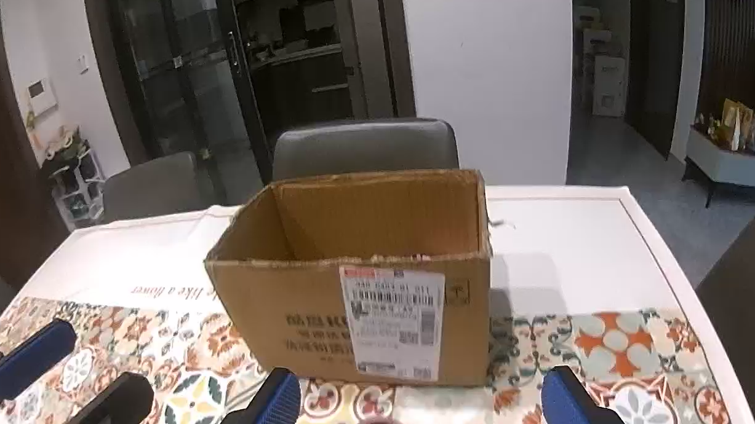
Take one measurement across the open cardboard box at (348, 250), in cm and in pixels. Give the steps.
Actual size ≈ 20.4 cm
Opposite edges: (345, 380), (350, 175)
Size in pixels = √((350 - 345)² + (380 - 175)²) = 205 px
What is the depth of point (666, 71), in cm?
205.9
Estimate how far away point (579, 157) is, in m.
2.341
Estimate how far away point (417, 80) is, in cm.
125.7
